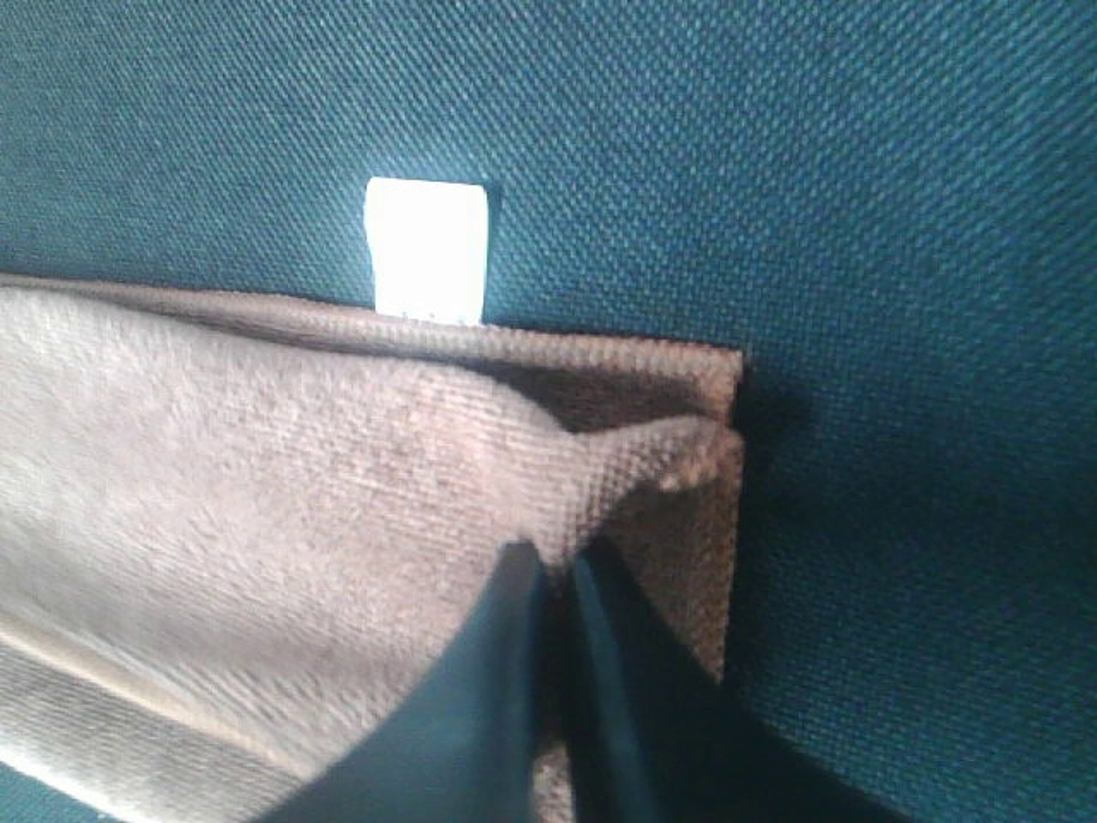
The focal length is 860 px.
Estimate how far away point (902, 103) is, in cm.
11.6
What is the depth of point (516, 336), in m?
0.14
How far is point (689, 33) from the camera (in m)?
0.13
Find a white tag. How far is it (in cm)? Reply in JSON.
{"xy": [424, 227], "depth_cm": 14.8}
